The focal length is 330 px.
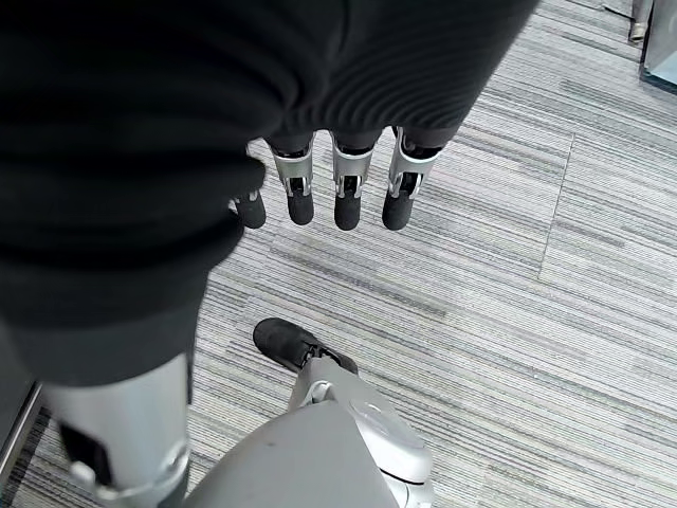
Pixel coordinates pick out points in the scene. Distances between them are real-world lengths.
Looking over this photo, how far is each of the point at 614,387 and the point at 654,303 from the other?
157mm

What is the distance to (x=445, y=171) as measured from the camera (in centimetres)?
58.3

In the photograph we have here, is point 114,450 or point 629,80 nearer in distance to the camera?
point 114,450

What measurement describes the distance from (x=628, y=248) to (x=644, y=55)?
0.389 meters

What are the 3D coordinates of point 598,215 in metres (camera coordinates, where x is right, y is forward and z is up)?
(0.469, 0.565, 0.096)

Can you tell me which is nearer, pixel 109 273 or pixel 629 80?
pixel 109 273

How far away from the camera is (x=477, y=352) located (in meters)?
0.530

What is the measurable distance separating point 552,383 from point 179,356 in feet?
2.024

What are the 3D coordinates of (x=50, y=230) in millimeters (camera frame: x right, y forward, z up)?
(-35, 44, 5)

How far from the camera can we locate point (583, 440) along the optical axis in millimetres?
503

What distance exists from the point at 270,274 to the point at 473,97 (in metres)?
0.497

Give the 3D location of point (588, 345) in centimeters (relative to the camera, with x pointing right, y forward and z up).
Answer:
(42.3, 52.8, -11.6)

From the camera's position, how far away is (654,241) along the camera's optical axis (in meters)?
0.555

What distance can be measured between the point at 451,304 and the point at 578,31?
58.2 centimetres

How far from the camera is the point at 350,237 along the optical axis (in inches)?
22.36

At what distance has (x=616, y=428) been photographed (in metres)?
0.505

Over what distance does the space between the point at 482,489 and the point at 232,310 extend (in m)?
0.468

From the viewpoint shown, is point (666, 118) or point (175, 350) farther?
point (666, 118)

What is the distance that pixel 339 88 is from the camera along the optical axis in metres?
0.071

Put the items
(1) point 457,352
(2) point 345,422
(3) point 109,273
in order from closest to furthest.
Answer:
(3) point 109,273, (2) point 345,422, (1) point 457,352

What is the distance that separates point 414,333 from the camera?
53.7cm

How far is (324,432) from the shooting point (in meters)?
0.150

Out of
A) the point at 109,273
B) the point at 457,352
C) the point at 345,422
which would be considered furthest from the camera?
the point at 457,352
